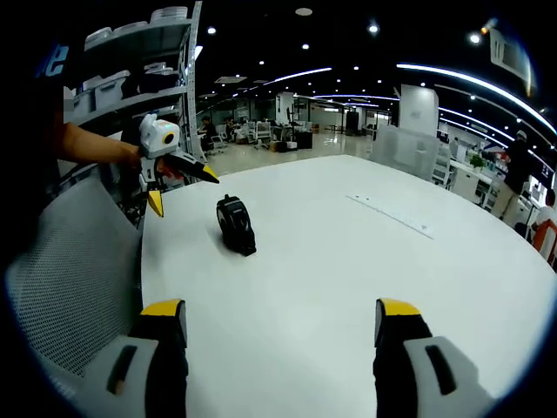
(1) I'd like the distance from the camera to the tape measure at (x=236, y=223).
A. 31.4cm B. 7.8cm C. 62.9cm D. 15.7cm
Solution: A
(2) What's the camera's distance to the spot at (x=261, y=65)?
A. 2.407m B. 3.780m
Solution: B
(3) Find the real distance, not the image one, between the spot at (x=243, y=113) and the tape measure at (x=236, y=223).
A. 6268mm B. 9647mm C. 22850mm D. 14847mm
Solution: A
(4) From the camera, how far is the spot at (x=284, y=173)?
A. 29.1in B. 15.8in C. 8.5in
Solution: A
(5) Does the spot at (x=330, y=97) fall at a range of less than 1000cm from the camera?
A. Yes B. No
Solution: A
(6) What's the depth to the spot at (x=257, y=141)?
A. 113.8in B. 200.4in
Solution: B
